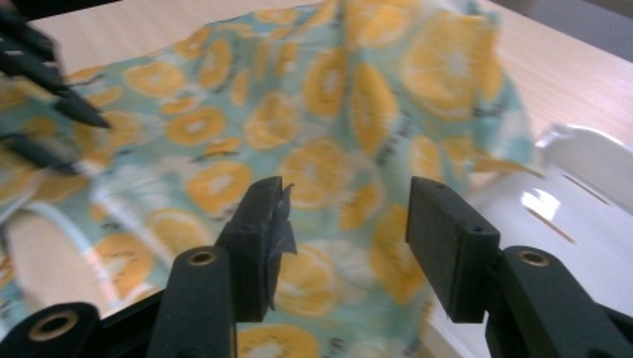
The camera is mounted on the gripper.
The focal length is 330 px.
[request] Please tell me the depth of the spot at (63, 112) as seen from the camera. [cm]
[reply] Maybe 22.7cm.
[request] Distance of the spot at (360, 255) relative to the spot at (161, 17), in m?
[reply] My estimate is 0.390m.
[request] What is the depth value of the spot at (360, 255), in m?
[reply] Roughly 0.203m.
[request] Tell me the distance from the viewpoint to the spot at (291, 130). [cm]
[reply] It's 26.2cm away.
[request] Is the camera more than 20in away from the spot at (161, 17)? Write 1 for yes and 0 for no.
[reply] 0
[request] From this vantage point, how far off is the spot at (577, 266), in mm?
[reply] 217mm from the camera.
